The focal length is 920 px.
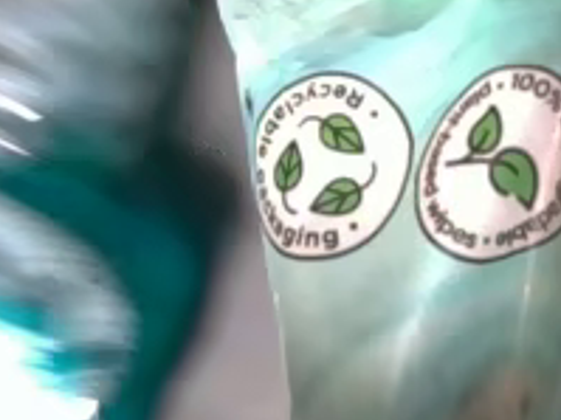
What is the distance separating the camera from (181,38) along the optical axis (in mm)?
167

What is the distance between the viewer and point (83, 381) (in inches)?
6.02

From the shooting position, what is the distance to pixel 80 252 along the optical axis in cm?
15.2

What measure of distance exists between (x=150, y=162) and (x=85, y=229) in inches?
0.82

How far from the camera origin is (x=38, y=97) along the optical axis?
0.16 metres

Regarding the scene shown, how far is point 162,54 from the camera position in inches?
6.47

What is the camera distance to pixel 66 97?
15.7 centimetres

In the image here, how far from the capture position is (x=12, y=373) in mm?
151

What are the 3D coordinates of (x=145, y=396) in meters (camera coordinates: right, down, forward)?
(-0.022, 0.032, 0.172)

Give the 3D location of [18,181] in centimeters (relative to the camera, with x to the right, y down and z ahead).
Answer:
(-3.9, -0.5, 15.5)

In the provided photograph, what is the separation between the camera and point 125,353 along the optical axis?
15.6cm

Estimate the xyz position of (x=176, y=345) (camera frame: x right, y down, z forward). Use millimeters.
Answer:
(-17, 24, 176)

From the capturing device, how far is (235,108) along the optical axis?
0.18 m
